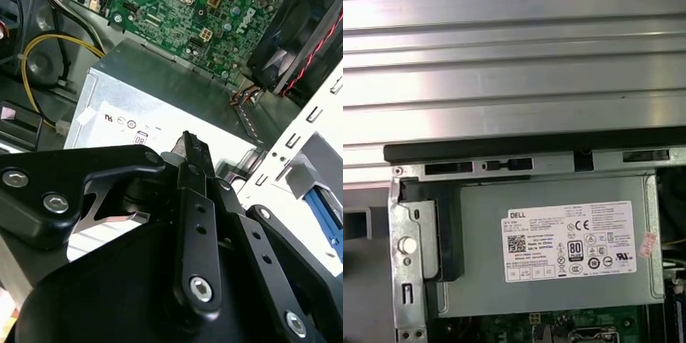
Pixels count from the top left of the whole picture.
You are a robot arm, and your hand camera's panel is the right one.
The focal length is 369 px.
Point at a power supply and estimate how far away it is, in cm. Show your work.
Location: (557, 248)
Opposite edges: (463, 250), (656, 237)
Span in the image = sqrt((656 - 463)^2 + (250 - 237)^2) = 193 px
Actual span ≈ 11.3 cm
Depth = focal length * actual span / span in the image = 369 * 11.3 / 193 = 21.6 cm
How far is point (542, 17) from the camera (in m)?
0.379
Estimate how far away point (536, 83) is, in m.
0.377
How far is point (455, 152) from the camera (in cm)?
20.4
